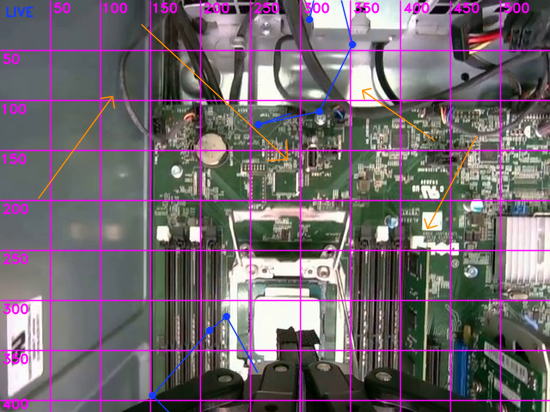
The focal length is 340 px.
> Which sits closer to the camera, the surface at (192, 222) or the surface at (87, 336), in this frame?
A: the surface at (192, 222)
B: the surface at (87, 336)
B
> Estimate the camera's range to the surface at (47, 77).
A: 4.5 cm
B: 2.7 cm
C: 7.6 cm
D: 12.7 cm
D
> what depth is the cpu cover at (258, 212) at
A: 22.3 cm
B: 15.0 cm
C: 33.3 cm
A
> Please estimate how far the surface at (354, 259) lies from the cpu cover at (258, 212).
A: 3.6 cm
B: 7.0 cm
B
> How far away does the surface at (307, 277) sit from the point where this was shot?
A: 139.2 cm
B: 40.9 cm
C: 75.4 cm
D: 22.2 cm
D
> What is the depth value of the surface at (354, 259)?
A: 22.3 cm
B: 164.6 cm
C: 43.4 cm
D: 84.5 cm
A
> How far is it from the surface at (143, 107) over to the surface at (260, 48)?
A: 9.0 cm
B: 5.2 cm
A
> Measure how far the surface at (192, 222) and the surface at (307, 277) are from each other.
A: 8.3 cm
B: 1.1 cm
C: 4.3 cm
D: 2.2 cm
A
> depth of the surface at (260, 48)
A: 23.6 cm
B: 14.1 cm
A
